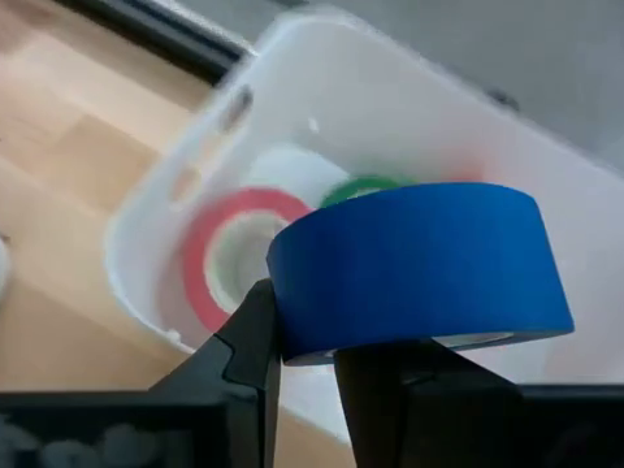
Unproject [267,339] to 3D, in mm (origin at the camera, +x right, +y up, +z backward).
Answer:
(-8, -18, -73)

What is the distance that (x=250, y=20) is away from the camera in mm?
282

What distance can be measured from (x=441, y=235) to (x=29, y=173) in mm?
201

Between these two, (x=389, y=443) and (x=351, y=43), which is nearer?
(x=389, y=443)

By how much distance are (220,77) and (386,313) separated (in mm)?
205

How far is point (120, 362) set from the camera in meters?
0.174

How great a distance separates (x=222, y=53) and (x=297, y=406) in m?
0.187

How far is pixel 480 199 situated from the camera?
0.077 m

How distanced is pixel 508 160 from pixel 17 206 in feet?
0.728

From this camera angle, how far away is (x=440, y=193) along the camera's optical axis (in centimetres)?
7.6

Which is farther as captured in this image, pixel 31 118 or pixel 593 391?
pixel 31 118

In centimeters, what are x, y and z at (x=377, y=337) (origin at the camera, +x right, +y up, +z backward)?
(1.1, -1.7, -7.1)

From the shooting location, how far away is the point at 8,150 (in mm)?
194

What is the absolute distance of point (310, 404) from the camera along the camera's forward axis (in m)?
0.186

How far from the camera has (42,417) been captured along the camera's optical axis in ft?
0.103

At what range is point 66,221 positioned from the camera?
190 millimetres

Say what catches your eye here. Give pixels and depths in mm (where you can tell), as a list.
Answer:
- blue tape [420,265]: 72 mm
- red tape [230,247]

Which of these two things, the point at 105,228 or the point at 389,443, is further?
the point at 105,228
